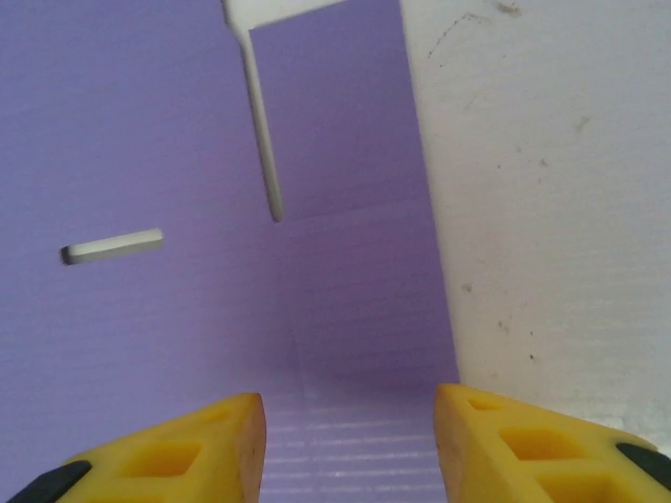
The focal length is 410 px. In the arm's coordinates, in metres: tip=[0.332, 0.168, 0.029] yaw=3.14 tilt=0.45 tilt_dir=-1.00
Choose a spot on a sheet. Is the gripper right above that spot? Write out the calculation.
Sheet: at (346, 314)
Spot straight below the gripper: (353, 385)
Offset right in the image: about -0.001 m
Offset up in the image: about 0.019 m
Image right, in the arm's axes = (cos(yaw), sin(yaw)) = (cos(3.14), sin(3.14)) = (-1.000, 0.002)
Image up, in the arm's axes = (-sin(yaw), cos(yaw)) = (-0.002, -1.000)
Move = offset right * image right + offset up * image up = -0.001 * (-1.000, 0.002) + 0.019 * (-0.002, -1.000) = (0.001, -0.019) m
Target = tip + move = (0.332, 0.168) + (0.001, -0.019) = (0.333, 0.149) m
Distance to move = sqrt(0.001^2 + (-0.019)^2) = 0.019 m
Lined up (within 0.02 m)? 0.019 < 0.02, so yes
